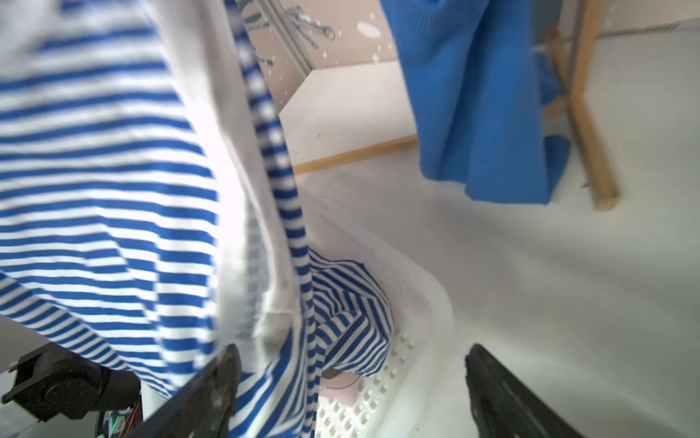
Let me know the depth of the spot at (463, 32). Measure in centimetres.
11.4 cm
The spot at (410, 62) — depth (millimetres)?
139 mm
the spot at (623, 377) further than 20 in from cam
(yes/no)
no
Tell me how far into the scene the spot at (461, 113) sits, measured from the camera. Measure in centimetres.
19.0 cm
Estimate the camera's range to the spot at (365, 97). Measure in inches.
21.0 in
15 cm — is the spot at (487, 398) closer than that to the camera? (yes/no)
yes
